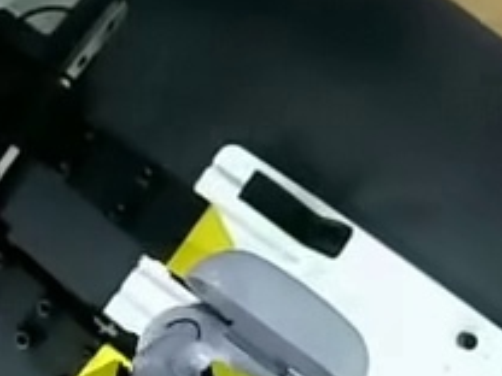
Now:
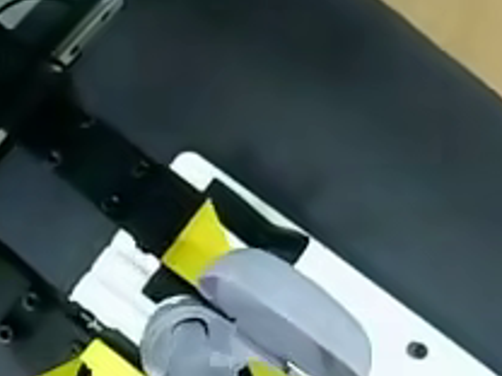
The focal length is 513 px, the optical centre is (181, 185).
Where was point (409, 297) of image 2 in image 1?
[458, 287]
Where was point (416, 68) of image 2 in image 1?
[459, 49]
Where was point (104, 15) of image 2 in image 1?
[110, 24]
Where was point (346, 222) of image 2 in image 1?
[392, 212]
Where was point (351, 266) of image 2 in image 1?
[399, 256]
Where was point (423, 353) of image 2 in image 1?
[472, 343]
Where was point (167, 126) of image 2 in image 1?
[209, 120]
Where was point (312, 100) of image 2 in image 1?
[354, 86]
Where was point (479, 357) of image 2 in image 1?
out of view
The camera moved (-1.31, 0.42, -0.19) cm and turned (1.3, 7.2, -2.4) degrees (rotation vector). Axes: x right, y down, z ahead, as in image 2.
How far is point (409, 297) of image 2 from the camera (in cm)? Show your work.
In image 1: (458, 287)
Lens distortion: too large to triangulate
Estimated depth ≈ 30.7 cm
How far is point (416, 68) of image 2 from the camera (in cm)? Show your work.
In image 1: (459, 49)
Lens distortion: too large to triangulate
Estimated depth ≈ 34.3 cm
